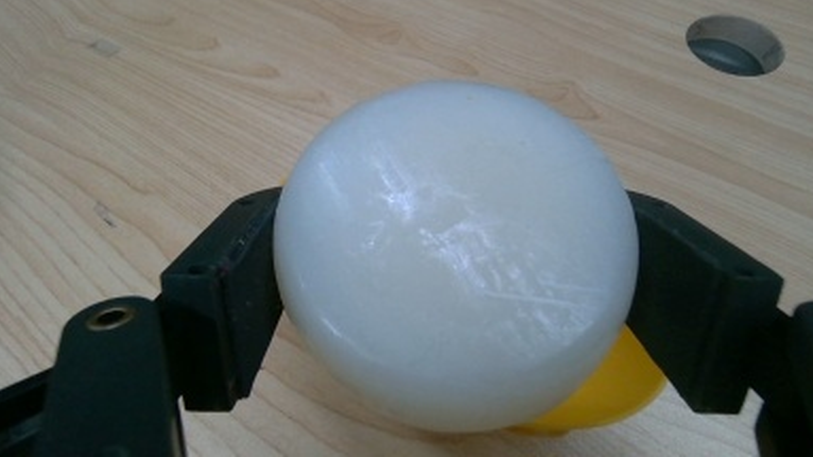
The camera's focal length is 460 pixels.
1. Guess how far the round white puck-shaped block located at (455, 241) is from the lens. Give it in mm. No need to be exact. Return JSON.
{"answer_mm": 72}
2. How wide must the gripper open to fit around the round white puck-shaped block located at (455, 241)? Give it in mm. No need to be exact. Return JSON.
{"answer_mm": 59}
